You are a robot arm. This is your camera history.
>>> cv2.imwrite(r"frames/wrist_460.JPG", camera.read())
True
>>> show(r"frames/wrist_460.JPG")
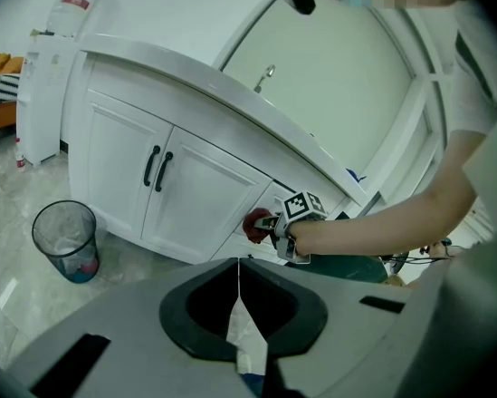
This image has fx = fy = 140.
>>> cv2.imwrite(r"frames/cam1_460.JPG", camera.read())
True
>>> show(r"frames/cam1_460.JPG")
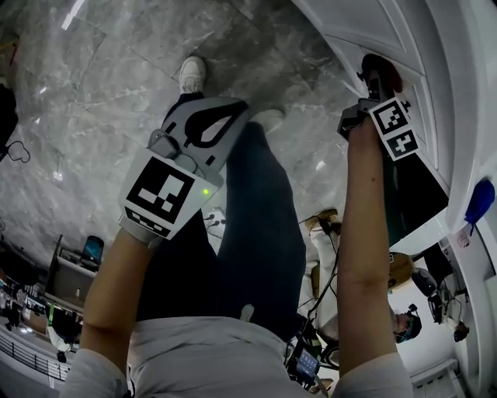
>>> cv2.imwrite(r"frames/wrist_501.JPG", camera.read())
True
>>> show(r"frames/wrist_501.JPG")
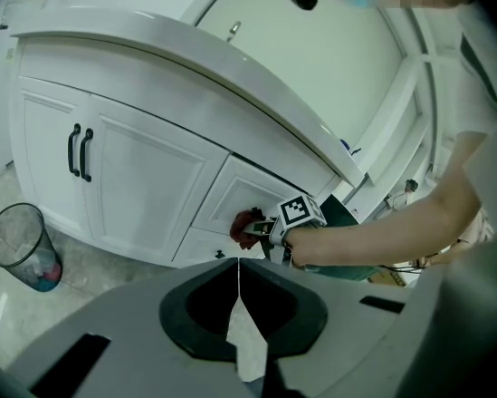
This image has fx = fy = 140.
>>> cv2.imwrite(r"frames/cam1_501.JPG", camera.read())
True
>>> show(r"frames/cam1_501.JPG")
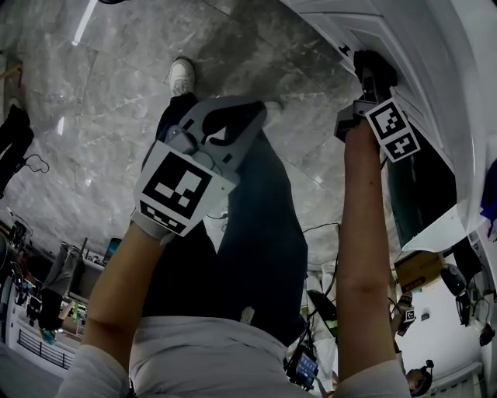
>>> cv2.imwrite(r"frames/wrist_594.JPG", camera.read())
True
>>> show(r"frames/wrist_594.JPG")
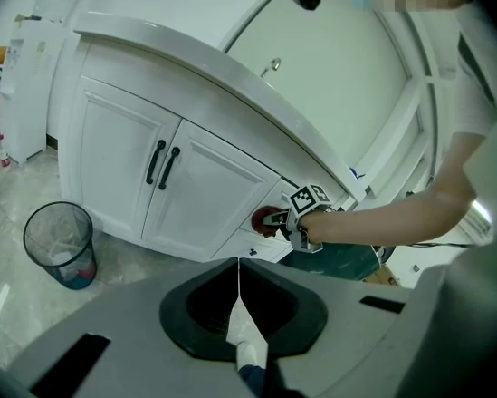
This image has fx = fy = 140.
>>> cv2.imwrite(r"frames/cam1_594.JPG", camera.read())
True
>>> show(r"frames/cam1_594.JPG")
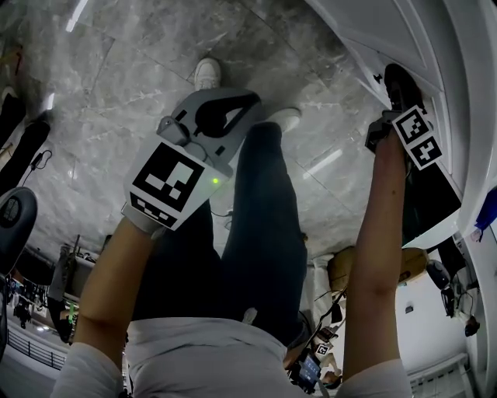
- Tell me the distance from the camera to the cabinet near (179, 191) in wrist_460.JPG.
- Approximately 350 millimeters.
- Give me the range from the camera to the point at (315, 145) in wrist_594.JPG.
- 292 millimeters or so.
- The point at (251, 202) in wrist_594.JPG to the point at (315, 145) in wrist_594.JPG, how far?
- Just about 231 millimeters.
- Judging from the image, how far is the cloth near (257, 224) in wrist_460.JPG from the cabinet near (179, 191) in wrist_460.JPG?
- The distance is about 240 millimeters.
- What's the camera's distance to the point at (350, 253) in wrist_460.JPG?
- That's 229 millimeters.
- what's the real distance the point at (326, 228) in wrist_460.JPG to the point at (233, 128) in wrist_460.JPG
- Approximately 293 millimeters.
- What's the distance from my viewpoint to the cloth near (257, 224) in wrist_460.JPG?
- The camera is 391 millimeters from the cloth near (257, 224) in wrist_460.JPG.
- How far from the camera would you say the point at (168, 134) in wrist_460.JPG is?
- Close to 267 millimeters.
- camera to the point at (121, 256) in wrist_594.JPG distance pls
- Roughly 437 millimeters.
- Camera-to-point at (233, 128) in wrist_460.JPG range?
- I'd say 288 millimeters.
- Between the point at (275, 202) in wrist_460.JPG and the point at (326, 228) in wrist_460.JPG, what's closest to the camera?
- The nearer one is the point at (326, 228) in wrist_460.JPG.
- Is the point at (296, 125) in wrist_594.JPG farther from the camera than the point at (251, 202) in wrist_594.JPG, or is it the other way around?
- The point at (251, 202) in wrist_594.JPG, it's more distant.
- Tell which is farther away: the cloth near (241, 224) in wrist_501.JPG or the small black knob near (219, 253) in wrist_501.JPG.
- Probably the small black knob.
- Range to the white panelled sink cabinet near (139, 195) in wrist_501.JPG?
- Roughly 249 millimeters.
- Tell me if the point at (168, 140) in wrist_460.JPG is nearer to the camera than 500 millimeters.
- yep
